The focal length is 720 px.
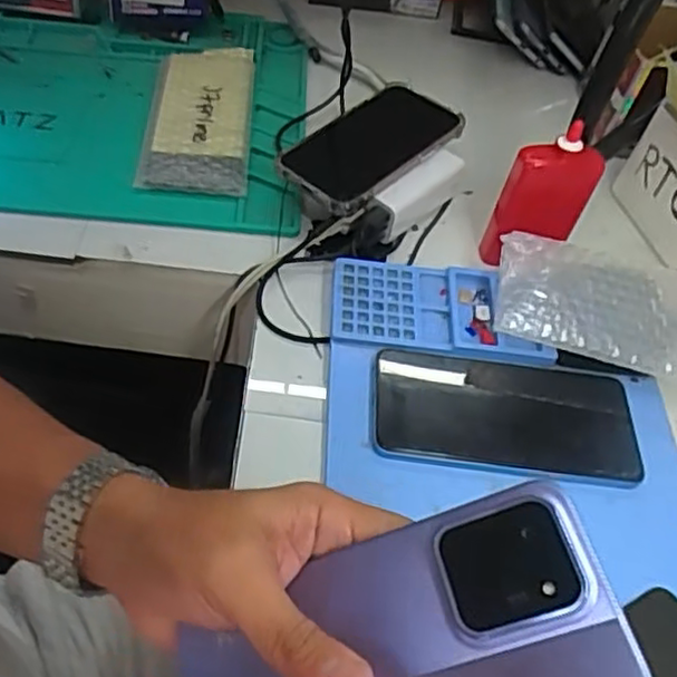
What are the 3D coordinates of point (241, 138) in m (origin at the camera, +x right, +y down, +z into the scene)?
(-0.081, -0.166, 0.586)

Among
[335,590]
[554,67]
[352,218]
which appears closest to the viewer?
[335,590]

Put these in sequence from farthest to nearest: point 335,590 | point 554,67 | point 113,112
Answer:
point 554,67, point 113,112, point 335,590

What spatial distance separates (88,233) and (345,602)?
35.2cm

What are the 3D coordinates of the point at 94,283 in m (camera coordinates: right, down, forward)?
(-0.187, -0.042, 0.532)

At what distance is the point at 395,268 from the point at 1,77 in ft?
1.337

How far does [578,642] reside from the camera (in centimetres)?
25.2

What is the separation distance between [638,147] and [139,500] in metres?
0.485

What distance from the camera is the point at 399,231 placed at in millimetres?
566

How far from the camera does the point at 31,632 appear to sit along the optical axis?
0.493 metres

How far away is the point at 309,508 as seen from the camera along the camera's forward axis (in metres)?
0.303

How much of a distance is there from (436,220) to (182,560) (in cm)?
38.5

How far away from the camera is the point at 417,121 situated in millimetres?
577

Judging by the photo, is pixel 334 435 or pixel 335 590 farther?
pixel 334 435

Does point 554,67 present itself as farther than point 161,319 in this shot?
Yes

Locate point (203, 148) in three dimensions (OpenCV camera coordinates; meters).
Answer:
(-0.110, -0.155, 0.571)

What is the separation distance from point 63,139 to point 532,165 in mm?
375

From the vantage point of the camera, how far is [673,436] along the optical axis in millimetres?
489

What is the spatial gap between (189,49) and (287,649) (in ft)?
1.900

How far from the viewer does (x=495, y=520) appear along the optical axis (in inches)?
11.00

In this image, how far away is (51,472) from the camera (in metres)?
0.338

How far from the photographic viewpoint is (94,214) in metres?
0.537

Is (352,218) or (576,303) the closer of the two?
(576,303)
